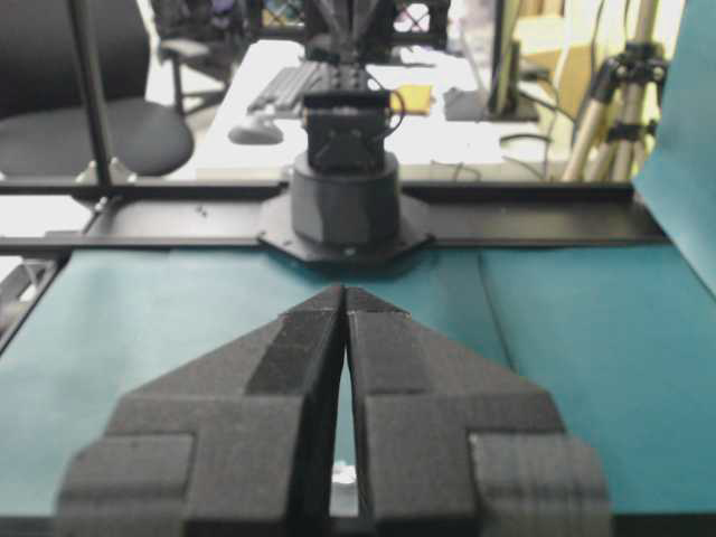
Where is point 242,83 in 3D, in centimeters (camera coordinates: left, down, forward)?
(21.3, -37.5, 139.4)

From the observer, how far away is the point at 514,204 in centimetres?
77.5

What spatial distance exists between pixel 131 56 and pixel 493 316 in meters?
1.484

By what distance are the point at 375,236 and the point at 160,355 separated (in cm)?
21.7

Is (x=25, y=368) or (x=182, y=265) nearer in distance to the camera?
(x=25, y=368)

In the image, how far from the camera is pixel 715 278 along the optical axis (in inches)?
24.39

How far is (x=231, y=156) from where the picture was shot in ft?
3.548

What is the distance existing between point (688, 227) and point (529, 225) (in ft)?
0.481

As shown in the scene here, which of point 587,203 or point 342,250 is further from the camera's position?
point 587,203

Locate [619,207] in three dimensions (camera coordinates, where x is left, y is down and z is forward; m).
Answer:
(-0.284, -0.076, 0.777)

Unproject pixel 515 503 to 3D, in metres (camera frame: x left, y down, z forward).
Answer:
(-0.017, 0.024, 0.077)

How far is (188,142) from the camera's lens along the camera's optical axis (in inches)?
66.71

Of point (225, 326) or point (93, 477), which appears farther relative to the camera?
point (225, 326)

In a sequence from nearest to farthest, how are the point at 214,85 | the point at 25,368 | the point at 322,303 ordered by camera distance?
the point at 322,303 → the point at 25,368 → the point at 214,85

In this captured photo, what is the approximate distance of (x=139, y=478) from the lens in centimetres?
7.9

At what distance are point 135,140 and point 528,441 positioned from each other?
171.4cm

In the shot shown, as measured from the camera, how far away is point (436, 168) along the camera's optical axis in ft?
3.486

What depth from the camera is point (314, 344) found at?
0.115 metres

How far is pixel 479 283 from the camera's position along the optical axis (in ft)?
2.081

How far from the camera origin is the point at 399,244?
662 millimetres

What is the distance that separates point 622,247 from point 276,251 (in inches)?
13.02

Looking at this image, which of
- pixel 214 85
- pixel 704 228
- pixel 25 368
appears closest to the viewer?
pixel 25 368

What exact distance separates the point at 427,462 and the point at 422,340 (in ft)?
0.116
